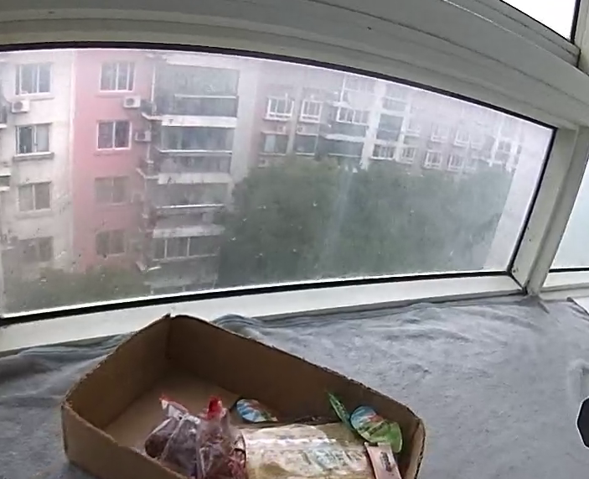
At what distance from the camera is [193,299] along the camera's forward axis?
58.5 cm

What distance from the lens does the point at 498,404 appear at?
1.814ft

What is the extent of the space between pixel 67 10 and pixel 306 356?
1.380ft

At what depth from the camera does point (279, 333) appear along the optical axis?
1.934 ft

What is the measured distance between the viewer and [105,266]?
516mm

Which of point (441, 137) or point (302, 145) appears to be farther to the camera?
point (441, 137)

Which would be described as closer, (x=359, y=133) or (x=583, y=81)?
(x=359, y=133)

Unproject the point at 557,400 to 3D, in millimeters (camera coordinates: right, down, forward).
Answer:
(353, 184, 591)

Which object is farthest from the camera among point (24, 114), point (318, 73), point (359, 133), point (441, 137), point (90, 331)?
point (441, 137)

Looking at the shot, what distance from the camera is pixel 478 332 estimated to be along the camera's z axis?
706 millimetres

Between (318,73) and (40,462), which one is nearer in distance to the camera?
(40,462)

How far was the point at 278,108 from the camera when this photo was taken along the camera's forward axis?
54.8 centimetres

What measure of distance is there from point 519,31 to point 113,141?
0.569m

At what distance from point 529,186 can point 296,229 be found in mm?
468

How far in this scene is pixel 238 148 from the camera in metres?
0.544

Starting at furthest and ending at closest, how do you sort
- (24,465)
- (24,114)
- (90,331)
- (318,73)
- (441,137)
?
(441,137) → (318,73) → (90,331) → (24,114) → (24,465)

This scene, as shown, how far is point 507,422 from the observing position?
527mm

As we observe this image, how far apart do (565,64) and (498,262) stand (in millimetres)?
377

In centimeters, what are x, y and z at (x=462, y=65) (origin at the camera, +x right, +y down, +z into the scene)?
(19.8, -20.8, 55.8)

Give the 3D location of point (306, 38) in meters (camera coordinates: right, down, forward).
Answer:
(0.018, -0.194, 0.470)

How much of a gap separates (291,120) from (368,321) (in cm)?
27.3

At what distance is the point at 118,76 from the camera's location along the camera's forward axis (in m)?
0.448

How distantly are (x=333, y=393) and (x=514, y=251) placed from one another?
59.8 cm
